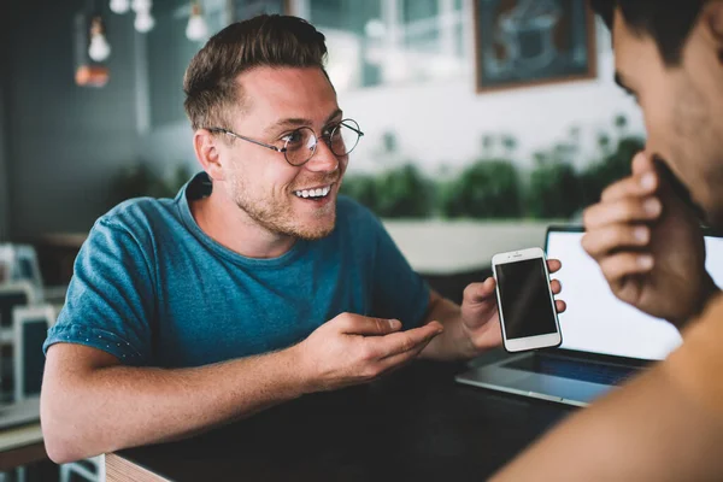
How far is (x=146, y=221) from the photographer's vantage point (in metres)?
1.31

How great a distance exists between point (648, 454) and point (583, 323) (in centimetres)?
96

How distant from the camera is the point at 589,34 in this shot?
3824mm

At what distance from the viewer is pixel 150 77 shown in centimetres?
732

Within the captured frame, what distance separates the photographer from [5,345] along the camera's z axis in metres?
3.62

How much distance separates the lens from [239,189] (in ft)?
4.60

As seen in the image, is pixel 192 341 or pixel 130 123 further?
pixel 130 123

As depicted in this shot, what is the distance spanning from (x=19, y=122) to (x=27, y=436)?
20.6 feet

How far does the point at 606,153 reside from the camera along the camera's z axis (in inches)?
146

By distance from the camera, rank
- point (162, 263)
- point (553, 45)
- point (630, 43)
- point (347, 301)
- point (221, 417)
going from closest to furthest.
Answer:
point (630, 43) → point (221, 417) → point (162, 263) → point (347, 301) → point (553, 45)

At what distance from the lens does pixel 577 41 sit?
3.90 m

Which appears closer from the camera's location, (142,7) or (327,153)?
(327,153)

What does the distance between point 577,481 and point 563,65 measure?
398cm

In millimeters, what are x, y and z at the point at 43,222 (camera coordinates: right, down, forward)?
(-3749, -221, 7016)

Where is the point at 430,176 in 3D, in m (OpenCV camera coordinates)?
(0.55, -0.51, 4.73)

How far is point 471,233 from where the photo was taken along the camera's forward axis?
13.7ft

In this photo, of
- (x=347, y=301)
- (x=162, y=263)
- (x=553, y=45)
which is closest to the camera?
(x=162, y=263)

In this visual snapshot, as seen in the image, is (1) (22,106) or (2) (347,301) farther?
(1) (22,106)

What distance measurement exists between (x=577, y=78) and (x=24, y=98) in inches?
239

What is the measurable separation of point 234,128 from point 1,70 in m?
6.78

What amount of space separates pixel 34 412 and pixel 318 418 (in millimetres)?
1290

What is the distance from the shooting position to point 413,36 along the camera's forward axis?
16.2 feet

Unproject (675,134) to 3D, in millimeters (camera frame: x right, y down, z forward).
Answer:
(280, -95, 530)
